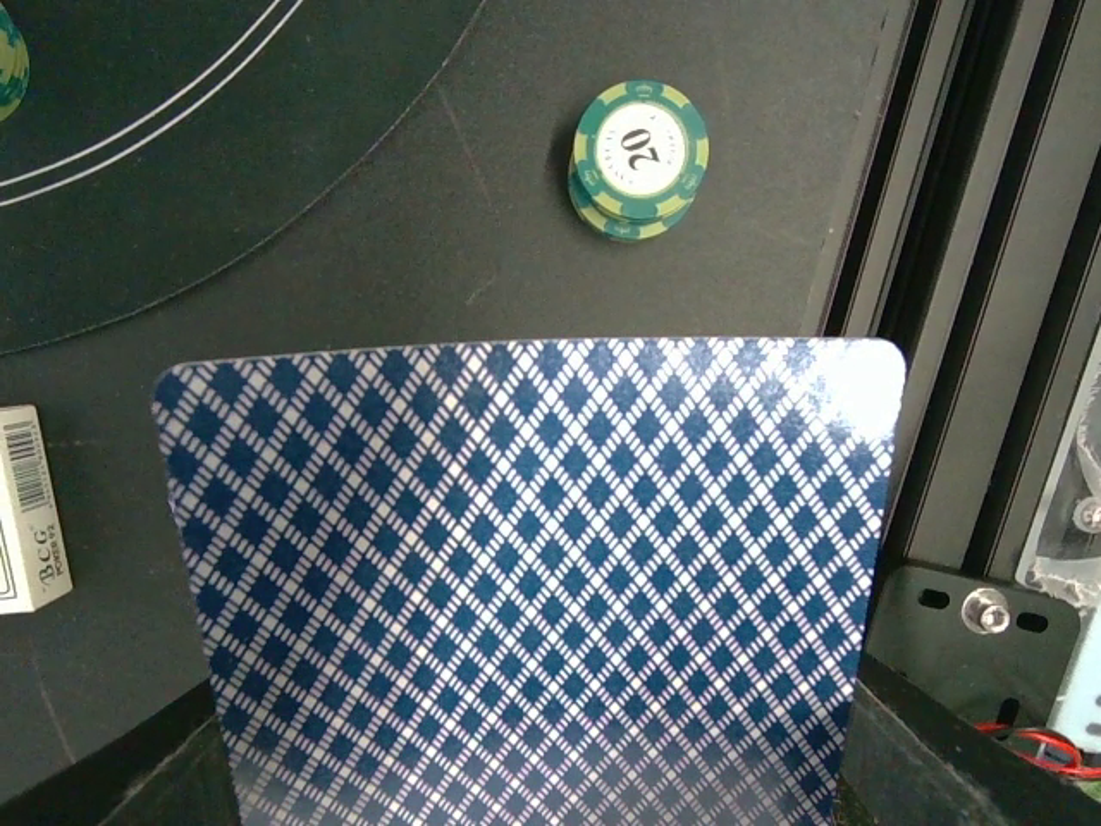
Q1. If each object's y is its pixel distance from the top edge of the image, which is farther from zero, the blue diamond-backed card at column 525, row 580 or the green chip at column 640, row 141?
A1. The blue diamond-backed card

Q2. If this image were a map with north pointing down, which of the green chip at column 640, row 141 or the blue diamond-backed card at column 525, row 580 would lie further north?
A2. The blue diamond-backed card

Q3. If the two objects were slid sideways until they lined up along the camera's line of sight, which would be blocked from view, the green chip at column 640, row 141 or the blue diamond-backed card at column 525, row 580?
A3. The green chip

